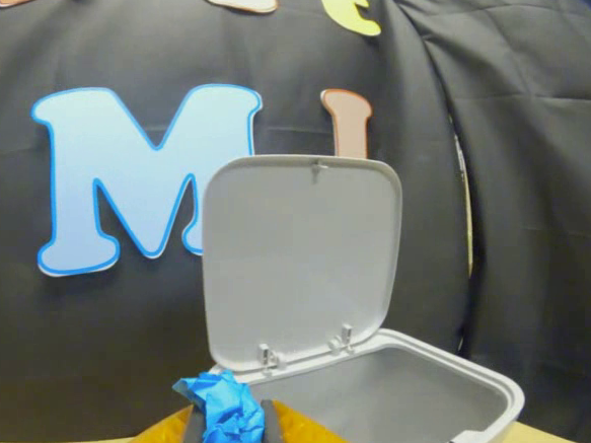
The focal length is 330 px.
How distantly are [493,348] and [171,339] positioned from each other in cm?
79.0

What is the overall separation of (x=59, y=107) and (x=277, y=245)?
41.4 cm

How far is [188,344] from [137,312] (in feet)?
0.347

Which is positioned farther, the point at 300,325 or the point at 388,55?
the point at 388,55

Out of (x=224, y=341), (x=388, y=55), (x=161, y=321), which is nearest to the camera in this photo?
(x=224, y=341)

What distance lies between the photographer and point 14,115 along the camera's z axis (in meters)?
0.330

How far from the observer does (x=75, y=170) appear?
38.6 centimetres

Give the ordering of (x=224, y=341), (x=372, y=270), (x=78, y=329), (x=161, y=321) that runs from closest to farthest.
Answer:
1. (x=224, y=341)
2. (x=372, y=270)
3. (x=78, y=329)
4. (x=161, y=321)

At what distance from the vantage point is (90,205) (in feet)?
1.309

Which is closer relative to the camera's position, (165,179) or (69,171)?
(69,171)

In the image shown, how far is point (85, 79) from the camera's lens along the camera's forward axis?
0.393m

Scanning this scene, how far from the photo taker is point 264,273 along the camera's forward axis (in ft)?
0.858

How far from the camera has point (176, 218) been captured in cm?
47.2

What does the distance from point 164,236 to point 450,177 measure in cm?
75.6

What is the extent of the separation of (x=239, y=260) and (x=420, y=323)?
26.53 inches

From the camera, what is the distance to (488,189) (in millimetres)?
780

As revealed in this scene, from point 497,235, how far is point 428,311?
297mm

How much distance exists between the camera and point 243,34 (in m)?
0.553

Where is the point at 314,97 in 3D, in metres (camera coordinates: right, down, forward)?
(0.051, -0.296, 0.642)

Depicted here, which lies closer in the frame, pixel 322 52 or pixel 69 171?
pixel 69 171

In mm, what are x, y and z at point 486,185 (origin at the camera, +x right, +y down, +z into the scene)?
(530, -130, 783)

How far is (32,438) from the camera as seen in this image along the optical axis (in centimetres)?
29.4

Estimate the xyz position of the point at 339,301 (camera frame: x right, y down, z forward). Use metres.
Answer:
(0.044, 0.086, 0.305)
